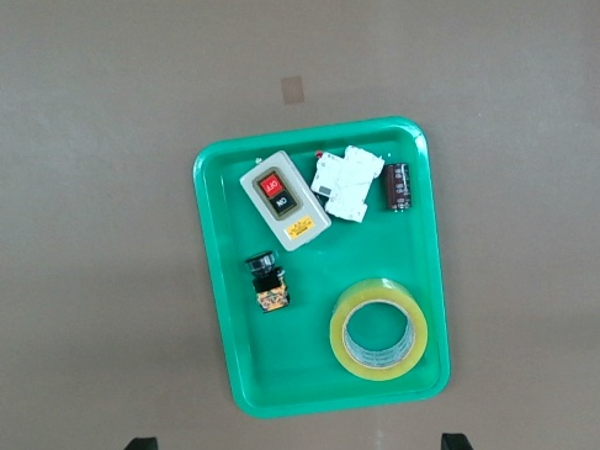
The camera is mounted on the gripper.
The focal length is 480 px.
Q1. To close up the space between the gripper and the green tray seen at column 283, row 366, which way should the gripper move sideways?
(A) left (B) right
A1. A

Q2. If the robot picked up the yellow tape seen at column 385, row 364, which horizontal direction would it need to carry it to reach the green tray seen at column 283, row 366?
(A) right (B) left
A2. B

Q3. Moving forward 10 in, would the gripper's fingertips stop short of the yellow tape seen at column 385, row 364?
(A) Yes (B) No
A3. A

